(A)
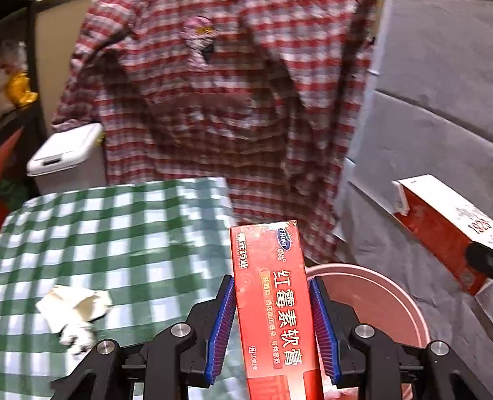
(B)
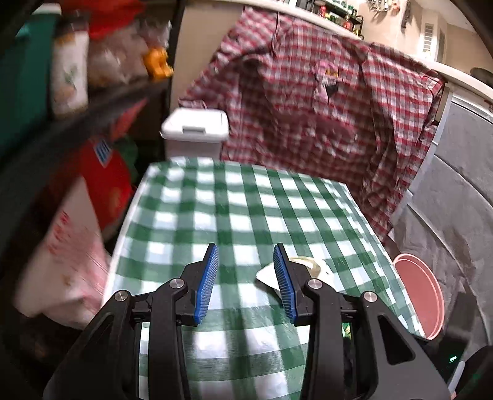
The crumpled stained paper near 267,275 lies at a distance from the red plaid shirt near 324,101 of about 599 millimetres.
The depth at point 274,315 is 188 millimetres.
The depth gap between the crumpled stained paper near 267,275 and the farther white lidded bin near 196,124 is 282 millimetres.
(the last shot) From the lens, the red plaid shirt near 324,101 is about 551 millimetres away.
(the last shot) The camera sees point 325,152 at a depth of 633 millimetres.
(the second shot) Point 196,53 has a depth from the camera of 496 millimetres.
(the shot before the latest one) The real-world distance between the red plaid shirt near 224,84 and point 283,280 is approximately 588 millimetres.
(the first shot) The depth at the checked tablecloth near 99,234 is 359 millimetres.
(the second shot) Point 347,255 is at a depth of 279 millimetres.
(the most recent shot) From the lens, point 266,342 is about 161 millimetres away.
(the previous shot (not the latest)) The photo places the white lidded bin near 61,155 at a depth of 507 millimetres.
